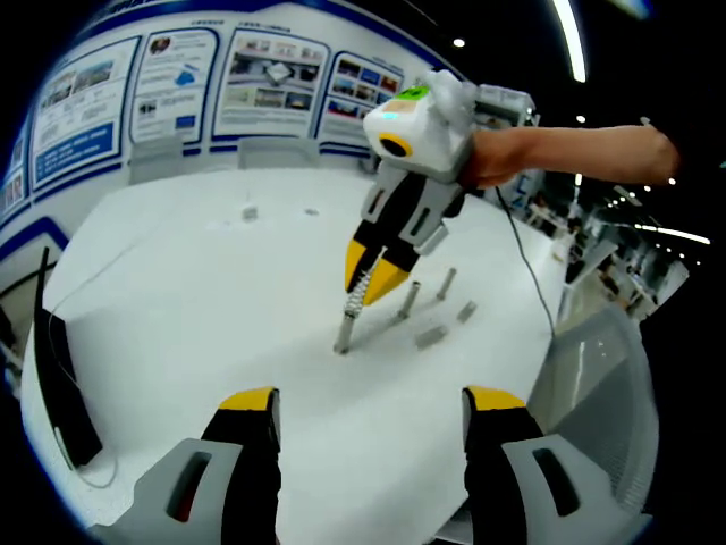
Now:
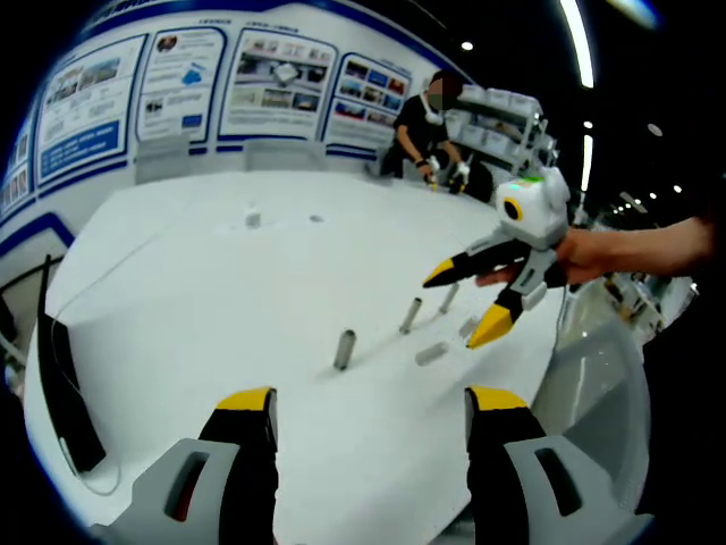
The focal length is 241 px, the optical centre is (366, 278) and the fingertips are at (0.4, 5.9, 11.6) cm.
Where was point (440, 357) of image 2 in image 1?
[440, 341]
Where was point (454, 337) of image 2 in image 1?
[453, 321]
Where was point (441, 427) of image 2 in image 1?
[442, 415]
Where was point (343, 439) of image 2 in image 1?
[345, 426]
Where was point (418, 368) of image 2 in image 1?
[417, 353]
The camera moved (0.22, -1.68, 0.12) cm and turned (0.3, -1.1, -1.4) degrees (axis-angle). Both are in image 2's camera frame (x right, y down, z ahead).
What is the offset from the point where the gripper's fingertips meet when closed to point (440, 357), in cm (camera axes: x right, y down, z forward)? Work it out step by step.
Match in image 1: (440, 341)
Lens distortion: too large to triangulate
Depth by eye ≈ 30.8 cm
Right of the camera ≈ 10.2 cm
Down from the camera ≈ 11.0 cm
Offset = (right, down, depth) - fingertips = (10.2, 11.0, 30.8) - (0.4, 5.9, 11.6) = (9.8, 5.1, 19.2) cm
Would closing now pinch that exact spot? no
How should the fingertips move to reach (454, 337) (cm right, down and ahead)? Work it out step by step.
Match in image 1: (453, 321)
Lens distortion: too large to triangulate
Depth by eye ≈ 34.8 cm
Right of the camera ≈ 13.5 cm
Down from the camera ≈ 9.2 cm
Offset = (right, down, depth) - fingertips = (13.5, 9.2, 34.8) - (0.4, 5.9, 11.6) = (13.1, 3.3, 23.2) cm
Would closing now pinch that exact spot? no
